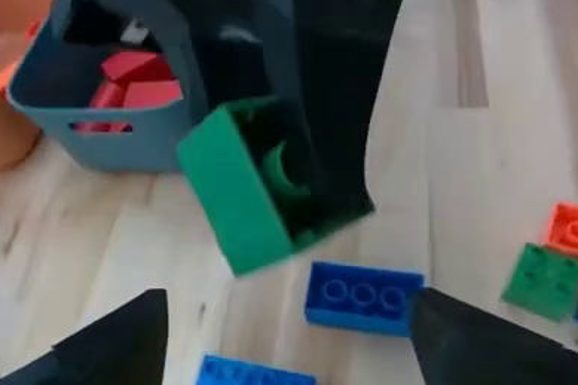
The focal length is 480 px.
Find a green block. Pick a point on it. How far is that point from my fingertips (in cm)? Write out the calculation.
Where the fingertips would meet: at (288, 313), depth ≈ 11.0 cm
Green block: at (544, 290), depth ≈ 26.0 cm
Ahead = object depth − fingertip depth = 26.0 − 11.0 = 15.0 cm
Right of the fingertips ≈ 15.4 cm
Down from the fingertips ≈ 1.5 cm
Straight-line distance = √(ahead² + right² + down²) = √(15.0² + 15.4² + 1.5²) = 21.6 cm
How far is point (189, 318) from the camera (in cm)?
30.6
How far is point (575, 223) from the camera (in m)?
0.275
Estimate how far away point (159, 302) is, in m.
0.100
